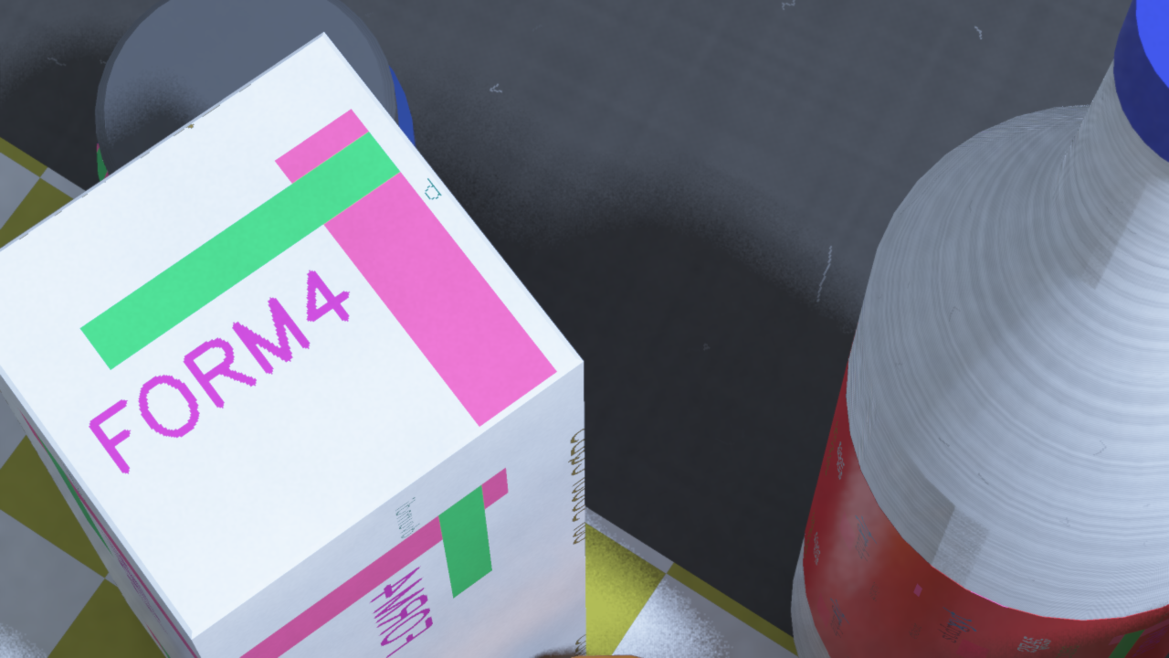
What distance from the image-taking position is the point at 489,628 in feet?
1.85

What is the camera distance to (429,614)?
0.53m

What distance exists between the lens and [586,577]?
653 mm

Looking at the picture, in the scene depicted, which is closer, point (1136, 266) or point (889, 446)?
point (1136, 266)

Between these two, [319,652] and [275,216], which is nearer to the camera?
[275,216]

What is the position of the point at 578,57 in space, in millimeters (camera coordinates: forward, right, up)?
(693, -1, 62)

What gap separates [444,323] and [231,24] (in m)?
0.13

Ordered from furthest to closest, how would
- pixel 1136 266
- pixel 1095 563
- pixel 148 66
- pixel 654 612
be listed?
pixel 654 612, pixel 148 66, pixel 1095 563, pixel 1136 266

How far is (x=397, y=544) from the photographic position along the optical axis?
1.557 feet

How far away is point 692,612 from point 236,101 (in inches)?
8.56

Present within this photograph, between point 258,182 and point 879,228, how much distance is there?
0.24m

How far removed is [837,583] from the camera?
0.57 metres

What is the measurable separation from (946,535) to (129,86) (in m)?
0.18

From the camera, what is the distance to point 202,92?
1.862ft

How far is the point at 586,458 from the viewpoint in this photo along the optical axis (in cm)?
66.2

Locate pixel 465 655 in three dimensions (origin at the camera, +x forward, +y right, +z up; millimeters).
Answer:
(570, -22, -61)

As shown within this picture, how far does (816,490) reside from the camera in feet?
1.90

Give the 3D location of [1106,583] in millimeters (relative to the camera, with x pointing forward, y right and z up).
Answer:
(473, 81, -40)

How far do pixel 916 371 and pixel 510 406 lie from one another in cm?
6.2

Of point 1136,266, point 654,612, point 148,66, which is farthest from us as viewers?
point 654,612

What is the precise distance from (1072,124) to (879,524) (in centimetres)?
9.5

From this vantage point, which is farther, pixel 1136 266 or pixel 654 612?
pixel 654 612

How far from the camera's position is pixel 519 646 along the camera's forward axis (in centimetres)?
59.4
